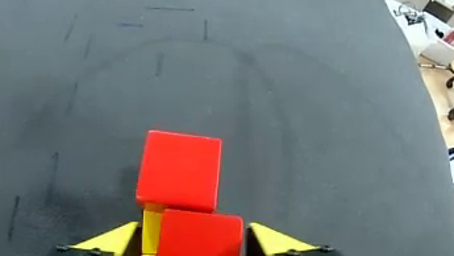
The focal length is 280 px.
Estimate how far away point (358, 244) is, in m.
0.20
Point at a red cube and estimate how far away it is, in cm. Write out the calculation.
Location: (182, 162)
Endpoints: (141, 168), (219, 175)
Apparent span = √((219 - 141)² + (175 - 168)²) = 78 px
True span ≈ 3.1 cm
Depth = focal length × true span / apparent span = 280 × 3.1 / 78 = 11.1 cm
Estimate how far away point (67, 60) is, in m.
0.28
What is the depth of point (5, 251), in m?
0.18
